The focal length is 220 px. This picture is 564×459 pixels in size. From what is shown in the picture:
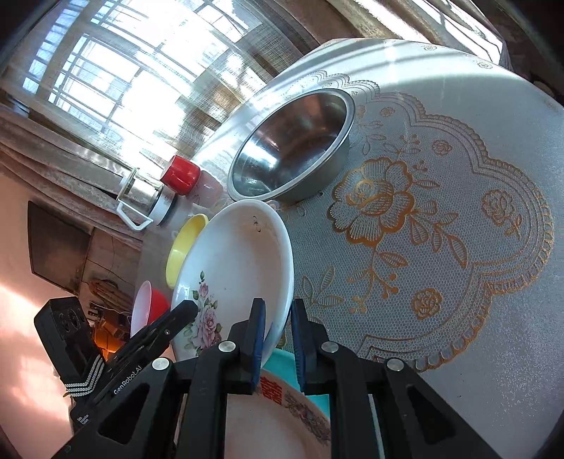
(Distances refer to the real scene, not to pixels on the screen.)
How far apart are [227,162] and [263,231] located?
1.068ft

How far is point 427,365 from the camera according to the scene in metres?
0.100

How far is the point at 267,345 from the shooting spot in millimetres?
103

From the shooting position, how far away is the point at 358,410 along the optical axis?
46 millimetres

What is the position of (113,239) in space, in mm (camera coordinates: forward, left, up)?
(1192, 1134, 51)

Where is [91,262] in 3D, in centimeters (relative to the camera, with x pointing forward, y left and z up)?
(125.5, 147.8, -12.7)

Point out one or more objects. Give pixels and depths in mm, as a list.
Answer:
- steel bowl (292,141): 265 mm

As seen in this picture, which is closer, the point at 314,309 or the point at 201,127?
the point at 314,309

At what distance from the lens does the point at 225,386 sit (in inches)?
2.56

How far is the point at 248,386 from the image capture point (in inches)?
2.60

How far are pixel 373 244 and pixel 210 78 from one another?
0.947 metres

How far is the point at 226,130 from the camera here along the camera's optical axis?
1.838 feet

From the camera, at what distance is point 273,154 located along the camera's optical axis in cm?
27.4

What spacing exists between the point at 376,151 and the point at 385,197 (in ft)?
0.204

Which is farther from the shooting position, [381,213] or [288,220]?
[288,220]

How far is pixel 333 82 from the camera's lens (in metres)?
0.306

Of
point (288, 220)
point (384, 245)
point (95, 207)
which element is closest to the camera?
point (384, 245)

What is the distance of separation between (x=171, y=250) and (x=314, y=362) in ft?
1.047
